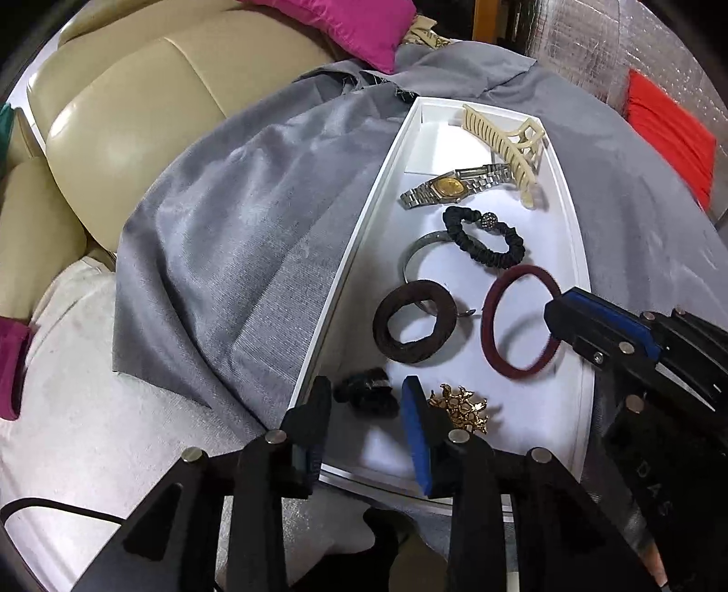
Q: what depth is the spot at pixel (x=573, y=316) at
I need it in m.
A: Somewhere near 0.097 meters.
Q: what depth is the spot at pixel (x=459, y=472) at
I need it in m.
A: Somewhere near 0.065 meters.
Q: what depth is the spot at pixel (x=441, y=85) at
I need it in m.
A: Somewhere near 0.318 meters.
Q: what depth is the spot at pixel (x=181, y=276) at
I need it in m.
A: Somewhere near 0.202 meters.
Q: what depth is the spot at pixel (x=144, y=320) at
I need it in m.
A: Somewhere near 0.187 meters.
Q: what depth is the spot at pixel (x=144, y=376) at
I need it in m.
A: Somewhere near 0.171 meters.
